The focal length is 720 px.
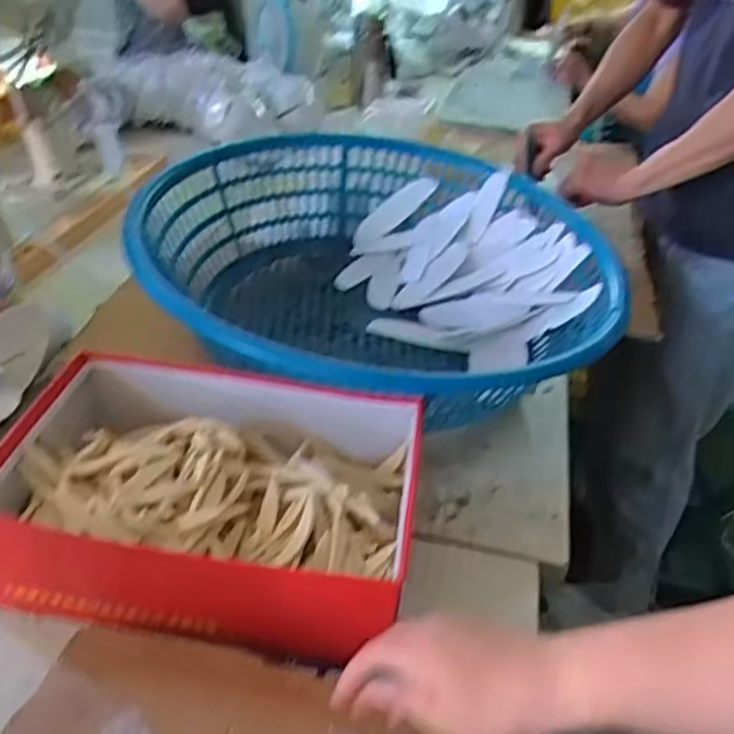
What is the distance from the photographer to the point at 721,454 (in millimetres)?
1324

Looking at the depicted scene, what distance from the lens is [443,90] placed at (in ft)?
7.029

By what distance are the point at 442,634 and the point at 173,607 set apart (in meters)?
0.225

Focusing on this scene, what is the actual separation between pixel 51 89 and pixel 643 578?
1353mm

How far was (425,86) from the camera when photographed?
6.735 feet

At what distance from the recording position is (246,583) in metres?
0.492

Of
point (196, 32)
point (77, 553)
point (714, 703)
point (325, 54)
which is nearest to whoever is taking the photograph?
point (714, 703)

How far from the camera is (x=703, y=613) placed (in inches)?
15.72

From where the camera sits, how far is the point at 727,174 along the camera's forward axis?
3.385 feet

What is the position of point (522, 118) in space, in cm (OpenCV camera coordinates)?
(50.2, -80.3, 233.6)

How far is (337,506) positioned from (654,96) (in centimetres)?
137.7

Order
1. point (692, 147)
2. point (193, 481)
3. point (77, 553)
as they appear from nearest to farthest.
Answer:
point (77, 553) < point (193, 481) < point (692, 147)

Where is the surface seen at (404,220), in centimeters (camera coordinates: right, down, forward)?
(5.3, -20.4, 101.0)

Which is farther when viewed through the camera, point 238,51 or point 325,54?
point 325,54

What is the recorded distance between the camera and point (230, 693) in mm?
488

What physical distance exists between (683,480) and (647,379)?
24.1 cm

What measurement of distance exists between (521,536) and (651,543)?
2.546 feet

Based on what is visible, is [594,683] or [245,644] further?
[245,644]

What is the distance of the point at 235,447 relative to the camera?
0.614 m

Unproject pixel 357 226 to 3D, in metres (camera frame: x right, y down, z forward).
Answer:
(-0.014, -0.203, 1.044)

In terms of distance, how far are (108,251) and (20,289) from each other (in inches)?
6.54

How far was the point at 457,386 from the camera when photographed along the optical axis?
0.623 m

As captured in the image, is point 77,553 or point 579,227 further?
point 579,227
